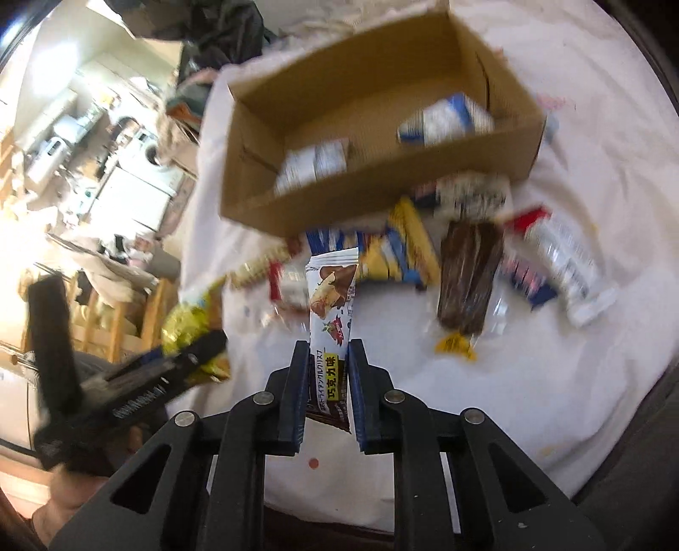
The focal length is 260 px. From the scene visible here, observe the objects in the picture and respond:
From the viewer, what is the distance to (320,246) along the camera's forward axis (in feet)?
0.747

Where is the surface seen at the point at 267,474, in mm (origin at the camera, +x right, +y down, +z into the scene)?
(-60, 188, 200)

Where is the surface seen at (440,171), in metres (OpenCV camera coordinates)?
(0.082, -0.081, 0.168)

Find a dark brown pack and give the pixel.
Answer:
(467,276)

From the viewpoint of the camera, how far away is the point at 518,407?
0.123m

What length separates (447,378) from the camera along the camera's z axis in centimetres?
16.2

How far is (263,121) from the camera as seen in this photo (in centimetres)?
30.0

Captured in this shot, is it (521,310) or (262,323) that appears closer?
(521,310)

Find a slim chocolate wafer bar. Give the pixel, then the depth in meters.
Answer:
(330, 310), 0.114 meters

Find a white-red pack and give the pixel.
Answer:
[569,263]

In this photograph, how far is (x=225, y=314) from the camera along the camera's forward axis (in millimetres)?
316

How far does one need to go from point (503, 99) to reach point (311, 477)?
1.151 feet

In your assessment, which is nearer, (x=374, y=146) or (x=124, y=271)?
(x=374, y=146)

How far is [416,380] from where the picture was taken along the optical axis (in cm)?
17.3

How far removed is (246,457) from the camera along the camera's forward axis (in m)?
0.053

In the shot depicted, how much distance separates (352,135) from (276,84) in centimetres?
11.4

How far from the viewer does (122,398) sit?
9.5 cm

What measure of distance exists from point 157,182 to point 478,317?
299.9 cm

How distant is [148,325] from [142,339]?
0.394 ft

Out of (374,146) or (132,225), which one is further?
(132,225)
